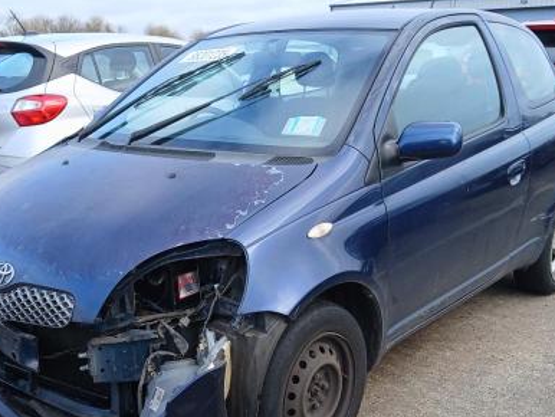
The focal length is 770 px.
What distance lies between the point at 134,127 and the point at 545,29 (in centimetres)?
438

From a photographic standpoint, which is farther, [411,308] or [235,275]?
[411,308]

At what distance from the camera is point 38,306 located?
2.55 m

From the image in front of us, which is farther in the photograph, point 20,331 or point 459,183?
point 459,183

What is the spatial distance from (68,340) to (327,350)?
3.10 ft

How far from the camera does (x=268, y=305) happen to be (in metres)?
2.54

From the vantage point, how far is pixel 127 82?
272 inches

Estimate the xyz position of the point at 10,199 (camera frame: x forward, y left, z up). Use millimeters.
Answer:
(3064, 1078, 40)

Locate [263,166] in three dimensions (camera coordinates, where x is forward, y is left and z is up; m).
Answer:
(3.03, 0.05, 0.16)

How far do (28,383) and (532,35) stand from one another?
3.76 metres

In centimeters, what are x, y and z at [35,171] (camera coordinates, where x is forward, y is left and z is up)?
(331, 105, 16)

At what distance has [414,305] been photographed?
343cm

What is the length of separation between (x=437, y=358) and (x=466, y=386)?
33 centimetres

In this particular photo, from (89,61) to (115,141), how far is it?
322 cm

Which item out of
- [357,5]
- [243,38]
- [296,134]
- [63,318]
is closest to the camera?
[63,318]

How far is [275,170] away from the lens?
9.78 feet

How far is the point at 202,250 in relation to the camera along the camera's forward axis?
8.46ft

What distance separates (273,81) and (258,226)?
1114 mm

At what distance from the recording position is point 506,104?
167 inches

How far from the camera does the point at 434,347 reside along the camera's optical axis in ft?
13.8

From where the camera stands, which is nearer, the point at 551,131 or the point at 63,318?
the point at 63,318

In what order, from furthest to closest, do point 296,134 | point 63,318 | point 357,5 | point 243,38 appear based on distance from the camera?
point 357,5 → point 243,38 → point 296,134 → point 63,318

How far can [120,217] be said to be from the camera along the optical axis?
2705 millimetres
